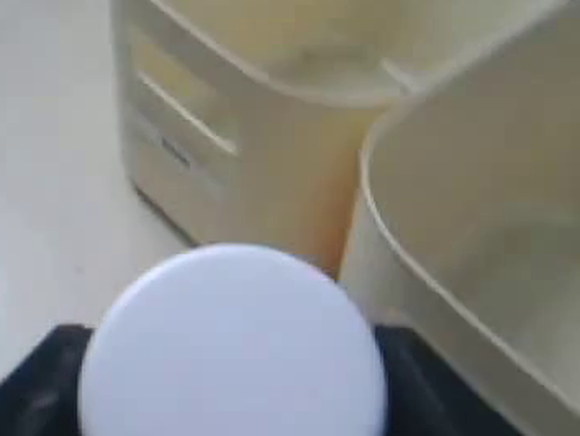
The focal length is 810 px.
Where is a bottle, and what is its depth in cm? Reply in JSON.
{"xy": [233, 405], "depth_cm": 9.6}
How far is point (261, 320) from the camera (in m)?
0.104
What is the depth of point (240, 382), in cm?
9.8
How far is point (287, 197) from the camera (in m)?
0.360
